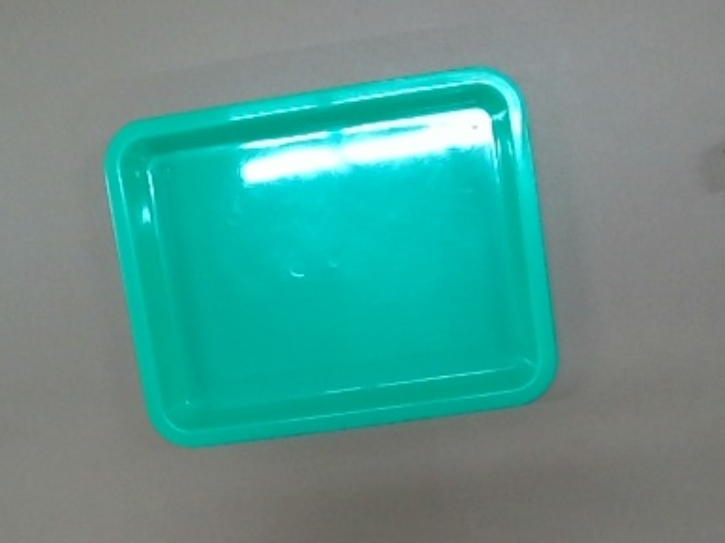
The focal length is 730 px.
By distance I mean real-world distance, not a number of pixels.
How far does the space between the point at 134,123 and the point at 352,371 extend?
0.852 feet

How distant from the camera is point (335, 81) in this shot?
0.591m

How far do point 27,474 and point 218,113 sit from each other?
0.350m

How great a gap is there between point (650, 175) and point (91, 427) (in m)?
0.507

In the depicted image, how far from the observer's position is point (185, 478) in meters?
0.615

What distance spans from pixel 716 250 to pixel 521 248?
0.160 m

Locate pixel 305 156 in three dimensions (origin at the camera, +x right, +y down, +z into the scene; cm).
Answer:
(-4.6, -9.2, 59.5)

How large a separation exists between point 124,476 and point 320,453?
17.0 cm

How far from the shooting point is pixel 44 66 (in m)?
0.611

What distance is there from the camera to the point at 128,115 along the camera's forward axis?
0.607 meters

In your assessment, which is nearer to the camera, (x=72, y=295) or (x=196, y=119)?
(x=196, y=119)

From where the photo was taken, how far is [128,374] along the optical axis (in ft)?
2.021

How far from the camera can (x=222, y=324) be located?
607mm

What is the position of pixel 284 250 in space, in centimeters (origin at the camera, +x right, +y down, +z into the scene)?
(-6.3, -1.6, 59.9)

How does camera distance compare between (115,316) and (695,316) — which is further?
(115,316)

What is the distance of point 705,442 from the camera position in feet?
1.891

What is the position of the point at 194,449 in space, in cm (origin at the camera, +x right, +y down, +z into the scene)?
(-14.2, 15.1, 61.3)

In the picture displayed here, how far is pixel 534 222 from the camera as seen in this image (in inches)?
21.88

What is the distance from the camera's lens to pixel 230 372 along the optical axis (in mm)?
608

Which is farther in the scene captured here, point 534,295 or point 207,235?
point 207,235

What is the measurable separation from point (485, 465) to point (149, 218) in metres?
0.342
